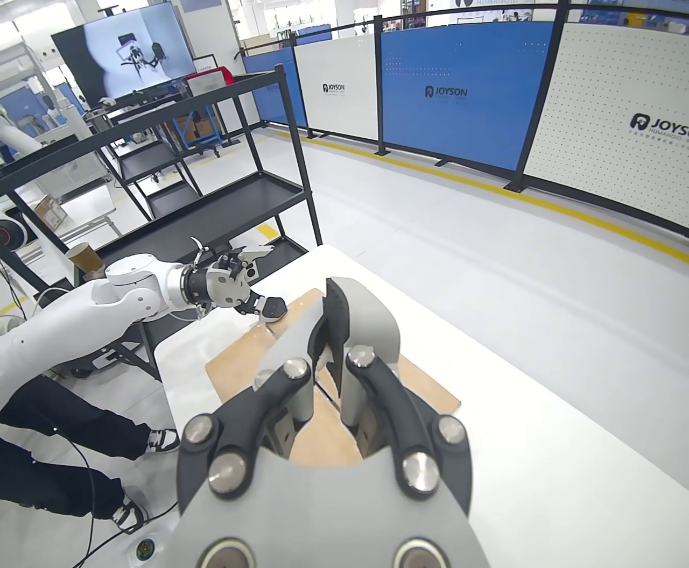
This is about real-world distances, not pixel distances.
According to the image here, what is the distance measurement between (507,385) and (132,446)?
49.90 inches

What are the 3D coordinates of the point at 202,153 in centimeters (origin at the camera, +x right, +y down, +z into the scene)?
(-199.2, -185.1, 356.2)

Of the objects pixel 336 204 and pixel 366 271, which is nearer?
pixel 366 271

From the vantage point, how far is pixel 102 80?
285.9cm

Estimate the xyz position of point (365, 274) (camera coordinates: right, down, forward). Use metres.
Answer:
(0.063, -0.022, 0.723)

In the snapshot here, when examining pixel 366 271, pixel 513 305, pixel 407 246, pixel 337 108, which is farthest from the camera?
pixel 337 108

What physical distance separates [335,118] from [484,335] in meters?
2.92

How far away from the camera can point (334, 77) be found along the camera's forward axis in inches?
105.65

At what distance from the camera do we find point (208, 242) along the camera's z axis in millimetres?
763

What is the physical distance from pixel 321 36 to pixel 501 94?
82.87 inches

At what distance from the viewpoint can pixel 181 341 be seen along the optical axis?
66.8 centimetres

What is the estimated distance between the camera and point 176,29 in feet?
9.48

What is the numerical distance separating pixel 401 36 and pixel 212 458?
2.93 meters

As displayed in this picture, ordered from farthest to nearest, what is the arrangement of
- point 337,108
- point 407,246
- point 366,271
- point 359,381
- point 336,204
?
point 337,108 → point 336,204 → point 407,246 → point 366,271 → point 359,381

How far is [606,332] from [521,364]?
46.3 cm

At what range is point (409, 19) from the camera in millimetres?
2028

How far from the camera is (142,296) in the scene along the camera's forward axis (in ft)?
1.27

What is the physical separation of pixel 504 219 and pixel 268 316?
185.8 centimetres

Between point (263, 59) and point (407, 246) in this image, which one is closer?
point (407, 246)

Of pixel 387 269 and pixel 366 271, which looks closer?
pixel 366 271

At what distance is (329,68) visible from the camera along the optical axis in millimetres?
2661

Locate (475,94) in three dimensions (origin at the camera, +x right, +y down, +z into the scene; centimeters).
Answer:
(102.6, -147.2, 191.7)

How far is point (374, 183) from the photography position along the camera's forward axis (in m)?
2.33
